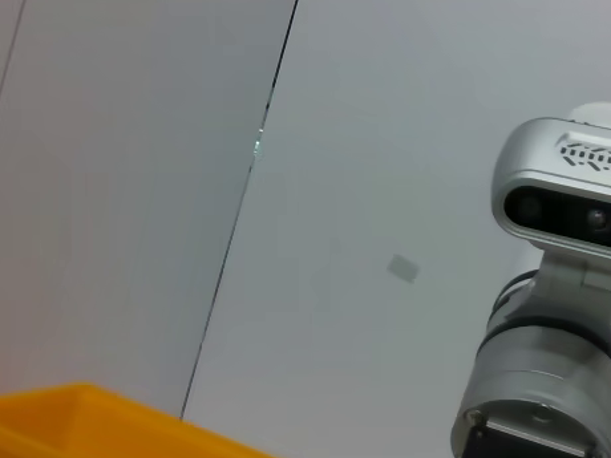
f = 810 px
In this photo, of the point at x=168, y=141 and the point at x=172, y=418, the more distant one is the point at x=168, y=141.
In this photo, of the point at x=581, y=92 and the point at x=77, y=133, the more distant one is the point at x=581, y=92.
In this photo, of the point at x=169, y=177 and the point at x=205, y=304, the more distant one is the point at x=205, y=304.
